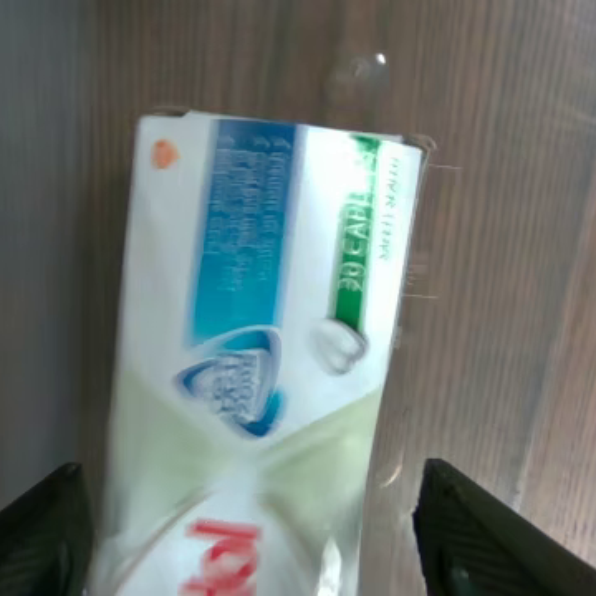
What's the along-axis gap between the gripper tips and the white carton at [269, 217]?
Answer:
Roughly 0.013m.
